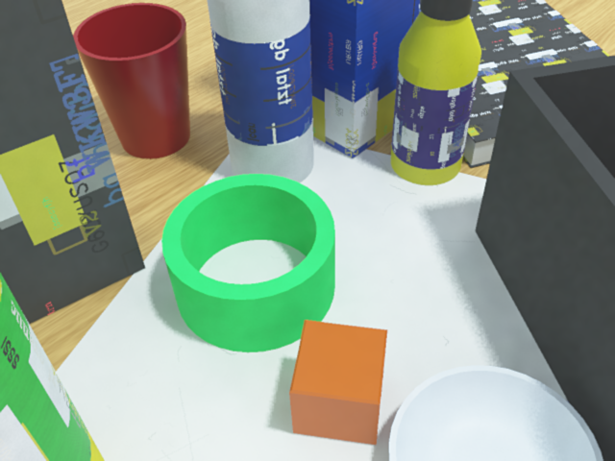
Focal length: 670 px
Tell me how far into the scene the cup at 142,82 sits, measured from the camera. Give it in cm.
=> 43.8 centimetres or so.
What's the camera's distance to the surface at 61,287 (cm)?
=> Maybe 38.9 centimetres.
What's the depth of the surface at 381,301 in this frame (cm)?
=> Approximately 39.7 centimetres.
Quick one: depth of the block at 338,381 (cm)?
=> Looks like 31.2 centimetres.
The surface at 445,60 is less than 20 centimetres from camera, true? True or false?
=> False
